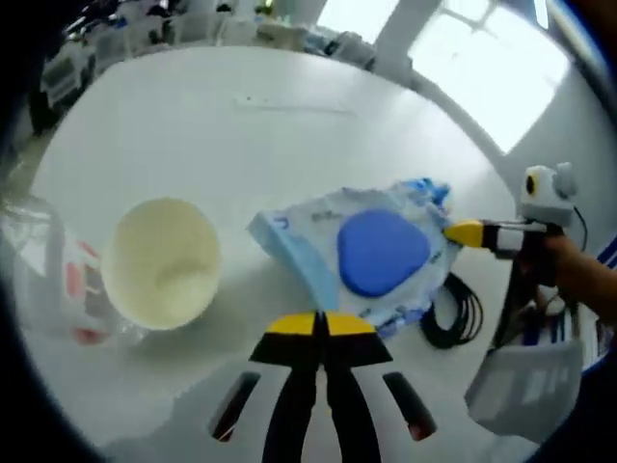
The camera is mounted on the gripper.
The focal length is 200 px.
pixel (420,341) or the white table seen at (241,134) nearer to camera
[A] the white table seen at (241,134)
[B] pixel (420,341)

B

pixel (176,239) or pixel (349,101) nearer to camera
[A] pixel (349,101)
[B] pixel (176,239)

B

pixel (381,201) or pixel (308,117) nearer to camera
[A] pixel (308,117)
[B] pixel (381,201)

B

